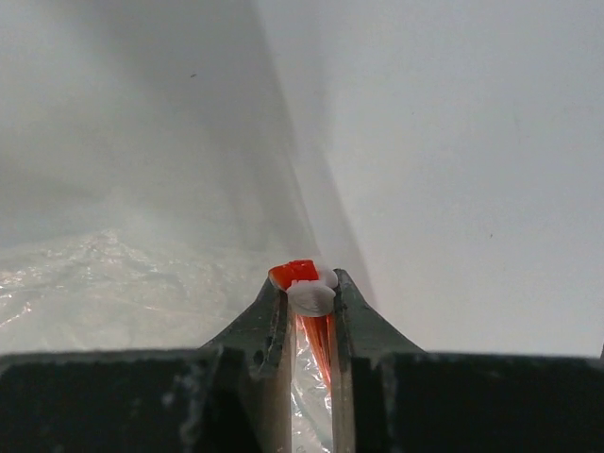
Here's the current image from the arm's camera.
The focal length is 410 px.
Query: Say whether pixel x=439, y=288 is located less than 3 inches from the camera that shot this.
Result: no
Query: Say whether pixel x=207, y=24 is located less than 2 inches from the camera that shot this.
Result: no
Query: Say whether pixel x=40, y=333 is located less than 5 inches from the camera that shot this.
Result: no
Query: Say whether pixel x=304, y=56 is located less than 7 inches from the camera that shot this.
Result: yes
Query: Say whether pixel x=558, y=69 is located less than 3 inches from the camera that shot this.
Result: no
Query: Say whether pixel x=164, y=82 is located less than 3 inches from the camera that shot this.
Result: no
